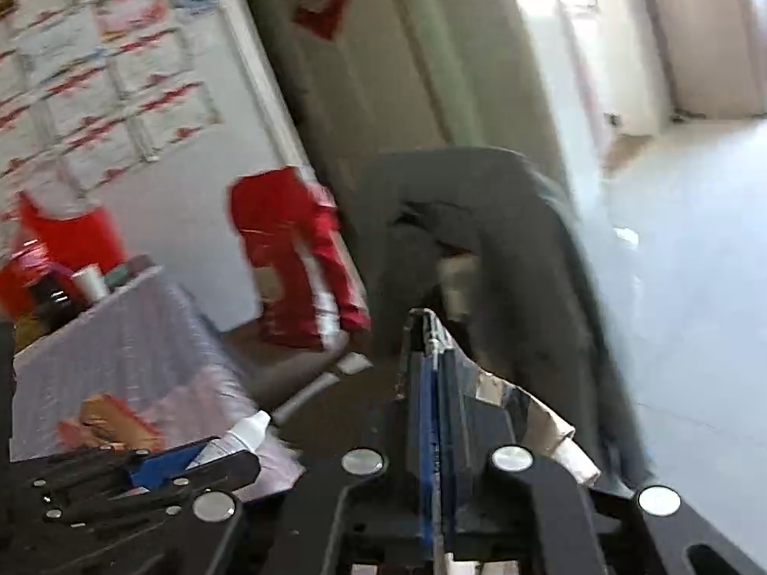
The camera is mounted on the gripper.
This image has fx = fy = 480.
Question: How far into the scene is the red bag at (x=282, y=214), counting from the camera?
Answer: 1.100 meters.

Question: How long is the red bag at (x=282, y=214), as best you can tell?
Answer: 0.446 meters.

